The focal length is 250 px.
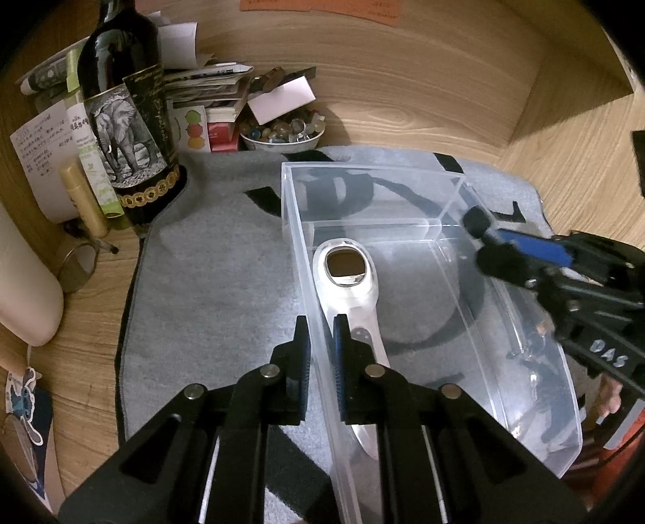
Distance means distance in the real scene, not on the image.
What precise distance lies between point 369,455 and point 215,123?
1.037 ft

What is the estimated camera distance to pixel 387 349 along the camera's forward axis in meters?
0.170

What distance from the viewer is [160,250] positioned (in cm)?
18.5

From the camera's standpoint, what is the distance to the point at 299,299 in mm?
186

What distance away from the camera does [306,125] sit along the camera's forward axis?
0.261 meters

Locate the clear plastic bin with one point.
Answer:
(440, 173)

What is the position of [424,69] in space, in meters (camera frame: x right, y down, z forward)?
(0.156, -0.293, 0.271)

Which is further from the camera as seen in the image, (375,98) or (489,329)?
(375,98)

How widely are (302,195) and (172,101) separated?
16.0 centimetres

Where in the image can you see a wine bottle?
(125, 113)

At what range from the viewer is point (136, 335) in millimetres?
147

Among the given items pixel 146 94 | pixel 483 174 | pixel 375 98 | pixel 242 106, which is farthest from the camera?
pixel 483 174

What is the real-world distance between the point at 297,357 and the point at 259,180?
212mm

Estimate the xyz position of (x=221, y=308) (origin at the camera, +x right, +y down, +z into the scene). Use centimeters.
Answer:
(-7.5, 3.5, 17.3)

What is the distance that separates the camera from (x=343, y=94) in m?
0.303

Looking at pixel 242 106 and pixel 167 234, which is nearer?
pixel 167 234

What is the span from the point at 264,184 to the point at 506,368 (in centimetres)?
30.4

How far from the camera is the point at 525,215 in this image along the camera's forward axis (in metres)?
0.320

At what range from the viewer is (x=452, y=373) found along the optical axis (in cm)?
16.2
